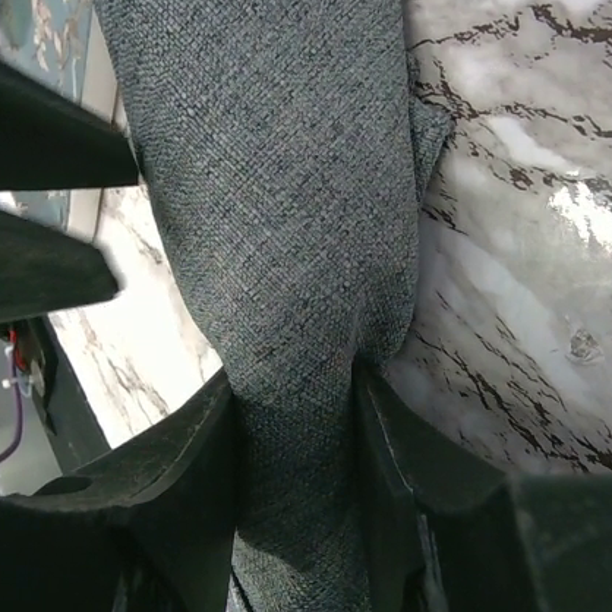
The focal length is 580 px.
> Given the gripper's current pointing direction, how far ahead of the fingertips is the cloth at [286, 145]? Round it. Spell it out.
One centimetre.
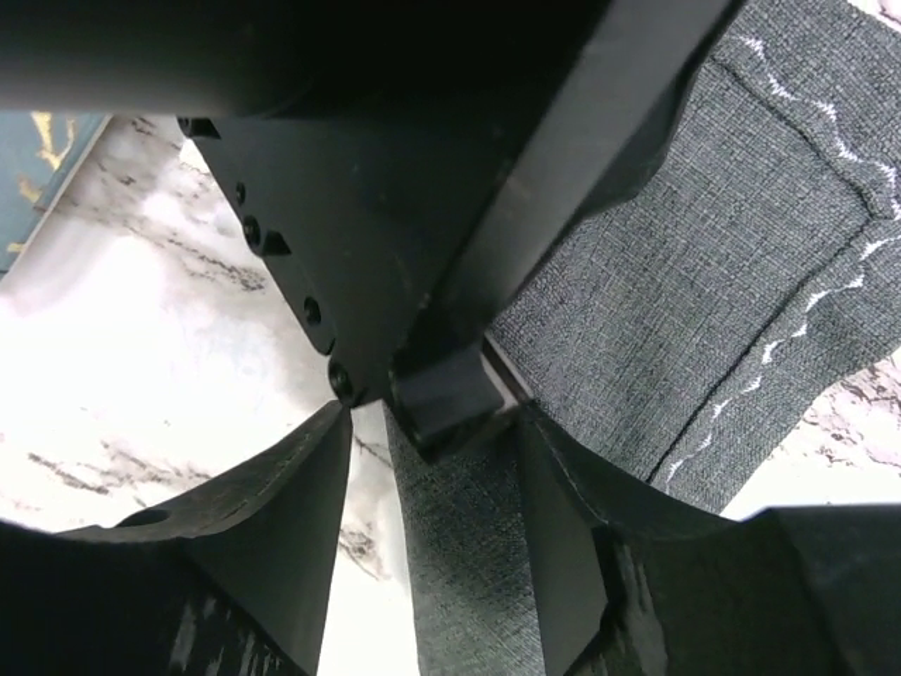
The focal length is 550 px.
> Given the gripper's current pointing direction, how far ahead of the fingertips is the cloth at [683, 327]? Round it. Spell it out.
Two centimetres.
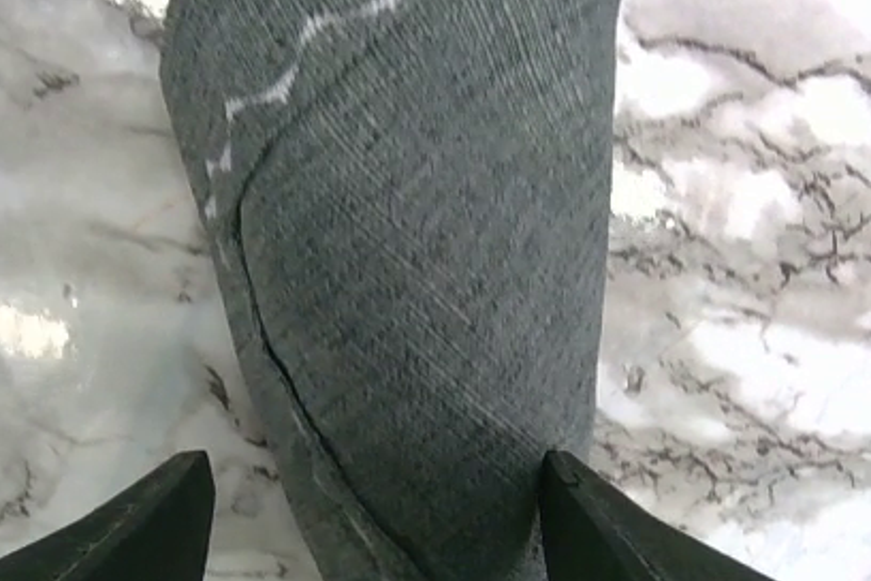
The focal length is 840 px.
> Given the gripper's current pointing direction, how far ahead of the fingertips is the tight dark grey roll at [389, 71]? Round it. Spell it out.
Three centimetres.
